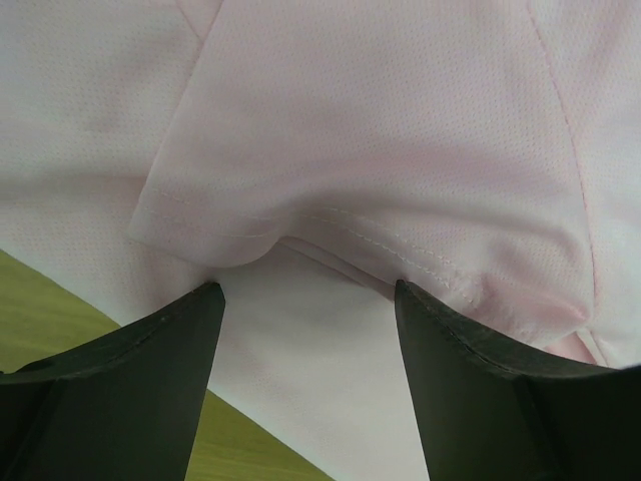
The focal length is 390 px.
[INFO] farther object (point (450, 319) | point (277, 217)): Point (277, 217).
[INFO] point (235, 374) or point (382, 98) in front: Point (382, 98).
[INFO] point (349, 105) distance from lens: 12.3 centimeters.
[INFO] camera depth of point (174, 374): 10.5 centimeters.
[INFO] viewer distance to point (292, 230): 14.1 centimeters.
